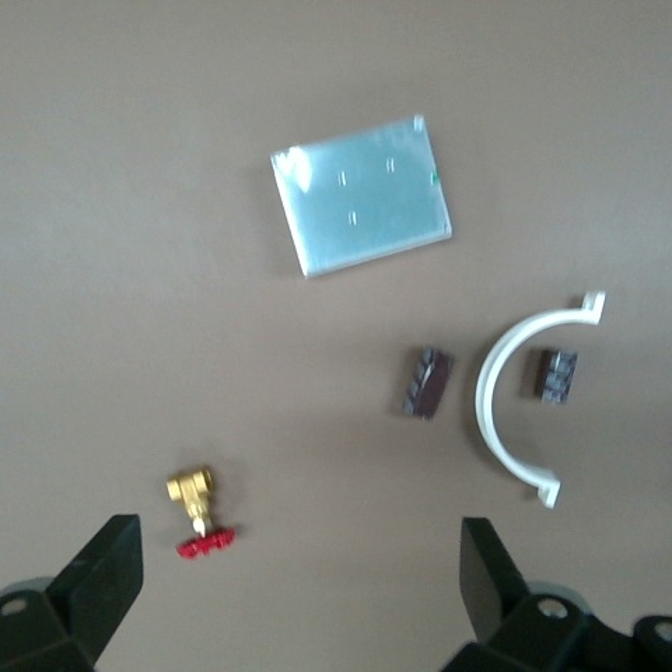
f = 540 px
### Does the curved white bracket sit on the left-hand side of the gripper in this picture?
No.

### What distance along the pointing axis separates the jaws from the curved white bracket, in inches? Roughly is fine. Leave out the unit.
13

